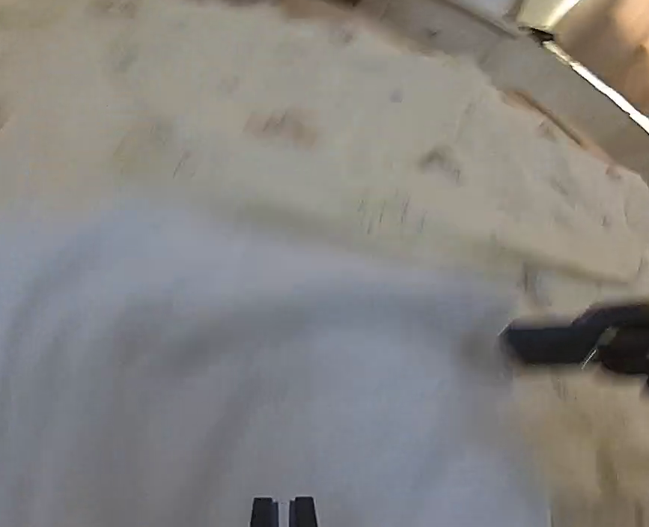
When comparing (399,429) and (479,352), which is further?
(479,352)

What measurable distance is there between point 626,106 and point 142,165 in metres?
2.17

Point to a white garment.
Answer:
[221,387]

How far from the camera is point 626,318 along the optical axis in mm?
200

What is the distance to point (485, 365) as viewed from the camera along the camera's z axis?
26.9 centimetres

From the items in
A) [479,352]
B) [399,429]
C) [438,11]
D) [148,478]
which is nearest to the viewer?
[148,478]

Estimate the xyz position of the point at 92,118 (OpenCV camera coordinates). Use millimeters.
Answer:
(-172, -122, 315)

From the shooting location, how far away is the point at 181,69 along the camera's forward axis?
0.40 metres

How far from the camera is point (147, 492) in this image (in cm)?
14.6

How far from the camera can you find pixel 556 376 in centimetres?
33.6

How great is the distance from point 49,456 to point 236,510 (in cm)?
7.6

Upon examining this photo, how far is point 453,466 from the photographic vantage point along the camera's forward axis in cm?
21.1

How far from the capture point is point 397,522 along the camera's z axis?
0.18 metres

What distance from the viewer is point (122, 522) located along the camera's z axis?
5.36 inches

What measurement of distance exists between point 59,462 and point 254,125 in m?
0.31

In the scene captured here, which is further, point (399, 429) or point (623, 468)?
point (623, 468)

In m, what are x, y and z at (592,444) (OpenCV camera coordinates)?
(0.215, 0.126, 0.298)

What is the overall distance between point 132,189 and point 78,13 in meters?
0.33

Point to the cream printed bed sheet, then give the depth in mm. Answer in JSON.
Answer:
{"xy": [205, 111], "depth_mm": 369}
